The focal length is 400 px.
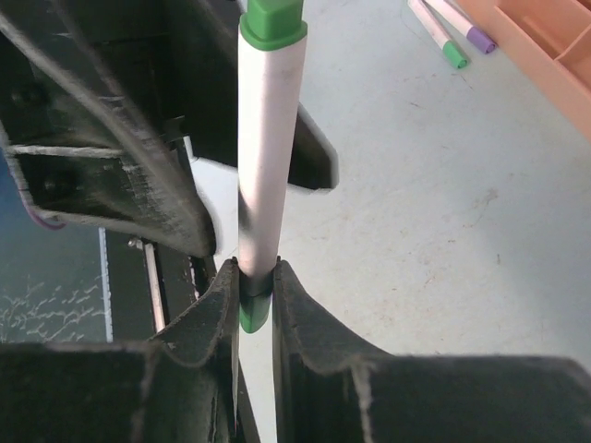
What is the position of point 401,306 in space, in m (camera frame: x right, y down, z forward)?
(0.088, 0.072, 0.343)

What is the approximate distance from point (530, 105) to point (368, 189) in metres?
0.16

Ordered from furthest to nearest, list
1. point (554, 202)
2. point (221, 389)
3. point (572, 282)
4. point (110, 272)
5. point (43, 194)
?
point (110, 272) > point (554, 202) > point (572, 282) > point (43, 194) > point (221, 389)

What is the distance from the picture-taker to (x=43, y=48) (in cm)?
9.8

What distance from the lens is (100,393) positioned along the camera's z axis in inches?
1.17

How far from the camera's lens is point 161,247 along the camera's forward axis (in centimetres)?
46.9

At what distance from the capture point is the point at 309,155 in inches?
5.02

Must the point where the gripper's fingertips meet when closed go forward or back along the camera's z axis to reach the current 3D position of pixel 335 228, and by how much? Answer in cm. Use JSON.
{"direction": "forward", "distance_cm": 24.5}

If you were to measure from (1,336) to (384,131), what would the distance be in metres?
0.56

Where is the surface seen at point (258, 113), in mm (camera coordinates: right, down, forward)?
(-8, -22, 82)

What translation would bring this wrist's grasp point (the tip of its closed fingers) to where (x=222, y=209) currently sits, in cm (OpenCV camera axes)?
(-7.1, -3.0, 30.8)

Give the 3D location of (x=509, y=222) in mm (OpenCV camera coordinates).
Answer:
(173, 1, 337)

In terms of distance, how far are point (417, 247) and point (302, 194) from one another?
5.10 inches

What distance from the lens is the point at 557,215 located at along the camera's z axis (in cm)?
32.7

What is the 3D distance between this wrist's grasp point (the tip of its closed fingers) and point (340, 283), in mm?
232

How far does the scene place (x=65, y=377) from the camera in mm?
30

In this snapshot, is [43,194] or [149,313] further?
[149,313]

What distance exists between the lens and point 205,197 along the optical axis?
1.556 ft

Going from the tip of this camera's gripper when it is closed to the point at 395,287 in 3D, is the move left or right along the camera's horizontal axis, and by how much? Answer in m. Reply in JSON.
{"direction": "right", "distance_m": 0.100}

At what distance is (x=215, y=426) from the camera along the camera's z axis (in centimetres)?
6.1

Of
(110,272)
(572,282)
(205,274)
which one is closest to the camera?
(572,282)

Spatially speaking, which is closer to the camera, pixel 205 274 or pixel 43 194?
pixel 43 194

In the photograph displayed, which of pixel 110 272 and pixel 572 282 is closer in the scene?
pixel 572 282

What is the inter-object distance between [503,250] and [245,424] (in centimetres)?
26.5

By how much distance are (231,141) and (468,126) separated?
0.30m

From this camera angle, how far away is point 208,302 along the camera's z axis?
99 millimetres

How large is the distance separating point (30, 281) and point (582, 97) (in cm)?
65.7
